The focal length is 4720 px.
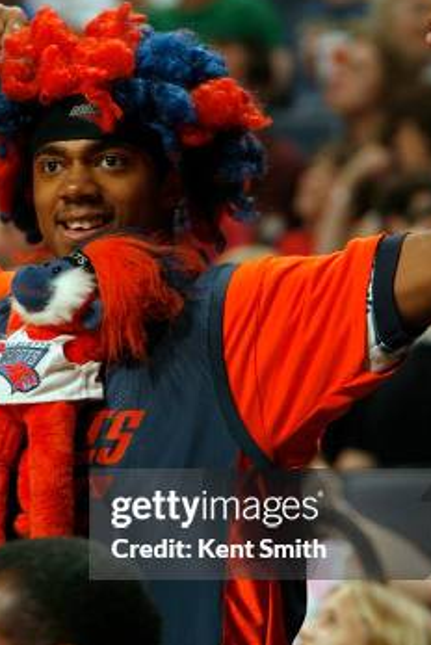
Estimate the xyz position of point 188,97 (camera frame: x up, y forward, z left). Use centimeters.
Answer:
(34, 714, 4)

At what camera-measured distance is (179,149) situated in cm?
718

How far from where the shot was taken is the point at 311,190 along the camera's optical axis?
16.2 metres

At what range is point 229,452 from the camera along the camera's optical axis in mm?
6582

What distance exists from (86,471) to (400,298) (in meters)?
0.52

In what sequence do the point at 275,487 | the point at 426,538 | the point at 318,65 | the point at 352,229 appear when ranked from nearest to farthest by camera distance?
the point at 275,487, the point at 426,538, the point at 352,229, the point at 318,65

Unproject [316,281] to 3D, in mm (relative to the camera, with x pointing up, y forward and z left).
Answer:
(57, 6627, -142)

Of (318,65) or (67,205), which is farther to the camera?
(318,65)

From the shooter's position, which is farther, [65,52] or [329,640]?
[329,640]

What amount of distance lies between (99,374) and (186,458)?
270mm

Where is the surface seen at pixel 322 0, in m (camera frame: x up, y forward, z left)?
(1.36, 19.98, -0.45)

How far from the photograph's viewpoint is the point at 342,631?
10.4 meters

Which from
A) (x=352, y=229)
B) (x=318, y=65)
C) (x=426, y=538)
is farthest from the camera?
(x=318, y=65)

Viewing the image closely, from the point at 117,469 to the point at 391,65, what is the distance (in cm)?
1033

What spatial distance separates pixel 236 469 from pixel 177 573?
17cm

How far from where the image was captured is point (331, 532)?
802 centimetres

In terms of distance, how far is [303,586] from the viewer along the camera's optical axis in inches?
266

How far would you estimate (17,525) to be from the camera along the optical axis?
666 centimetres

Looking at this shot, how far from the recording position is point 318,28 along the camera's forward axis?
730 inches

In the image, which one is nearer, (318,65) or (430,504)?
(430,504)

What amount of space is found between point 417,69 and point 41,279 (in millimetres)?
10193

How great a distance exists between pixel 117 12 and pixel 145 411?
0.89 m

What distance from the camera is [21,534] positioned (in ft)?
21.8
